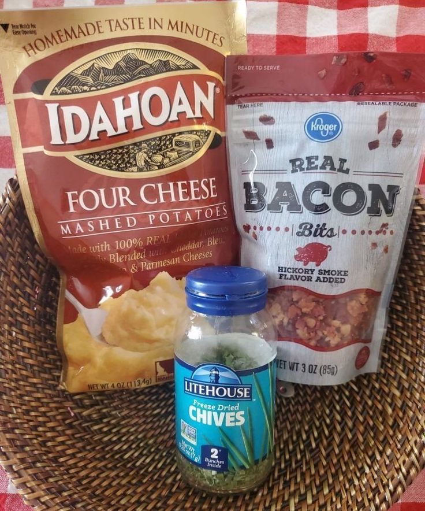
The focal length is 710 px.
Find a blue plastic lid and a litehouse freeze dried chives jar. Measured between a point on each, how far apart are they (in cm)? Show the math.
Blue plastic lid: pixel (226, 290), depth: about 32.6 cm
Litehouse freeze dried chives jar: pixel (224, 380), depth: about 33.1 cm
Offset across the image: about 4.2 cm
Depth offset = 33.1 - 32.6 = 0.5 cm
Distance = sqrt(offset across the image^2 + depth offset^2) = sqrt(4.2^2 + 0.5^2) = 4.2 cm
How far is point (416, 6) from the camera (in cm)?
43.9
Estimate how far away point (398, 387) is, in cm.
36.3
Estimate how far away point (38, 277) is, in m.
0.378
